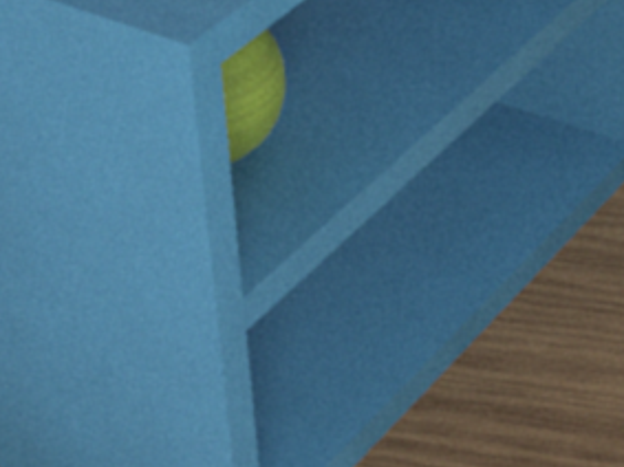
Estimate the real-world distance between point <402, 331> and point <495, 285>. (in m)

0.061 meters

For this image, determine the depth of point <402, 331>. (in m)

1.100 meters

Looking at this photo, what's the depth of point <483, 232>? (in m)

1.165 meters

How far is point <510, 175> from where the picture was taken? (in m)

1.207 meters

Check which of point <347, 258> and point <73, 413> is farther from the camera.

point <347, 258>

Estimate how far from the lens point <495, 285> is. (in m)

1.127 meters

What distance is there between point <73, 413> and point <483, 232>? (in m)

0.276 meters

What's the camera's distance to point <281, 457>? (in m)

1.030 meters

